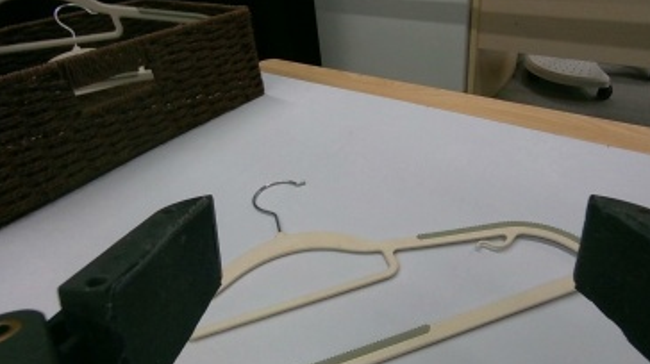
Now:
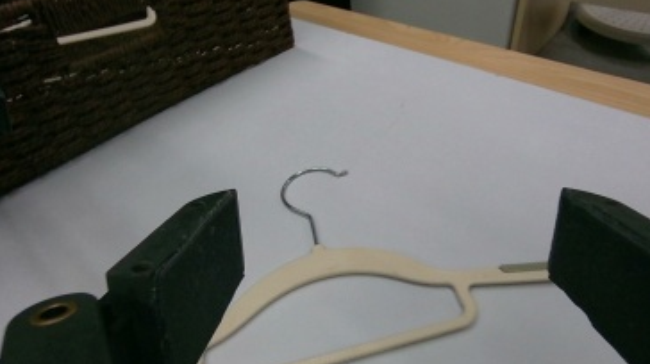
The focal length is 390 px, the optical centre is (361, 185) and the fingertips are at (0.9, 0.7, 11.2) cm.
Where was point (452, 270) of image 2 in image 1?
[382, 241]
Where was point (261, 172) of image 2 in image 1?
[236, 187]
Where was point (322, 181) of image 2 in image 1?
[285, 189]
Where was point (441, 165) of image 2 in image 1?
[380, 173]
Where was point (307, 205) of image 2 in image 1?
[273, 207]
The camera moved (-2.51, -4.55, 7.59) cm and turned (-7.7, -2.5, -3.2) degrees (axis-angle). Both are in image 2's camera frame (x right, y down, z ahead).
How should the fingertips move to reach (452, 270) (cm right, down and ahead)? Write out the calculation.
Match in image 1: (382, 241)
Lens distortion: small
Corrected for the turn = (382, 241) rotated by (7.7, 2.5, 3.2) degrees = (397, 190)
Shift in y = 190 - 270 = -80 px
Pixels from centre = 190 - 185 = 5 px
Depth = (focal length * move down - pixels from centre * move ahead) / shift = (390 * (-4.55) - 5 * 7.59) / (-80) = (-1774.5 - 37.95) / (-80) = -1812.45 / (-80) = 22.7 cm
Right of the camera = (x - centre x) * depth / focal length = (452 - 361) * 22.7 / 390 = 5.3 cm
Down from the camera = (y - centre y) * depth / focal length = (270 - 185) * 22.7 / 390 = 4.9 cm
Offset = (right, down, depth) - fingertips = (5.3, 4.9, 22.7) - (0.9, 0.7, 11.2) = (4.4, 4.2, 11.5) cm
Would the fingertips close on that exact spot? no
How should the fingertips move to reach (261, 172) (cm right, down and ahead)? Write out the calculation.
Match in image 1: (236, 187)
Lens distortion: small
Corrected for the turn = (236, 187) rotated by (7.7, 2.5, 3.2) degrees = (255, 128)
Shift in y = 128 - 172 = -44 px
Pixels from centre = 128 - 185 = -57 px
Depth = (focal length * move down - pixels from centre * move ahead) / shift = (390 * (-4.55) - (-57) * 7.59) / (-44) = (-1774.5 - (-432.63)) / (-44) = -1341.87 / (-44) = 30.5 cm
Right of the camera = (x - centre x) * depth / focal length = (261 - 361) * 30.5 / 390 = -7.8 cm
Down from the camera = (y - centre y) * depth / focal length = (172 - 185) * 30.5 / 390 = -1.0 cm
Offset = (right, down, depth) - fingertips = (-7.8, -1.0, 30.5) - (0.9, 0.7, 11.2) = (-8.7, -1.7, 19.3) cm
Would the fingertips close on that exact spot? no
